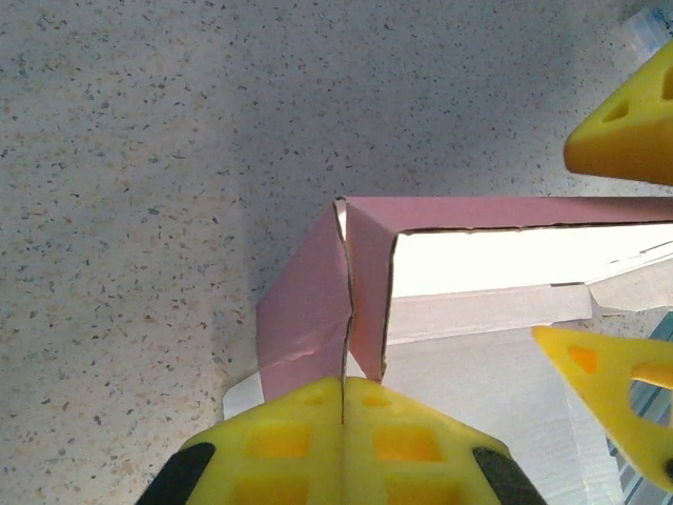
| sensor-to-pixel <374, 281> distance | 83 millimetres. |
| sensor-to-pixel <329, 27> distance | 252 millimetres. |
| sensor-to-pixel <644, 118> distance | 97 millimetres. |
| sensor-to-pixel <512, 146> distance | 287 millimetres. |
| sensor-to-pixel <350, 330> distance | 94 millimetres. |
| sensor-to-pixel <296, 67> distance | 239 millimetres. |
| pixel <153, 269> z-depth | 195 millimetres. |
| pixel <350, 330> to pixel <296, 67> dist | 194 millimetres. |
